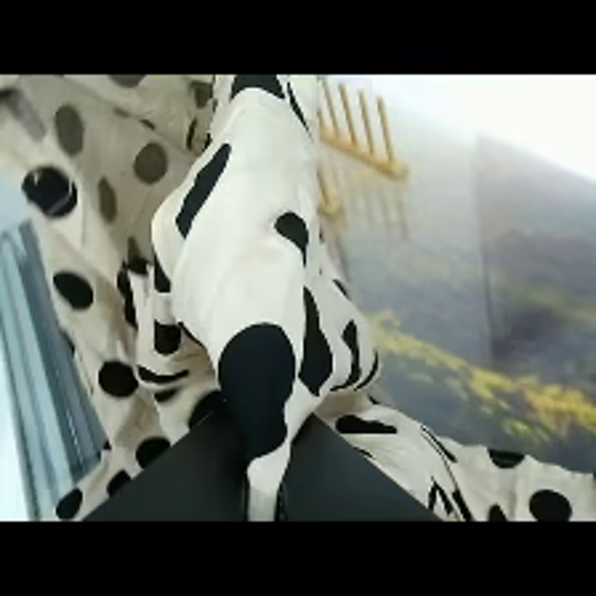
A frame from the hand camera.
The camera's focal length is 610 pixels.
Q1. In terms of distance to the camera, which is greater: the point at (328, 168) or the point at (17, 458)?
A1. The point at (328, 168).

Q2. Which lies at a shorter distance from the camera: the point at (30, 461) or the point at (331, 195)?
A2. The point at (30, 461).

Q3. Find which of the point at (46, 453) and the point at (395, 216) lies farther from the camera.
A3. The point at (395, 216).

Q4. So how far is the point at (328, 168) from the point at (46, 453) in centimetres?
A4. Approximately 53.7 centimeters.

Q5. Determine whether the point at (331, 222) is positioned at a distance of less than 180 centimeters from the camera. (yes/no)
A5. Yes.

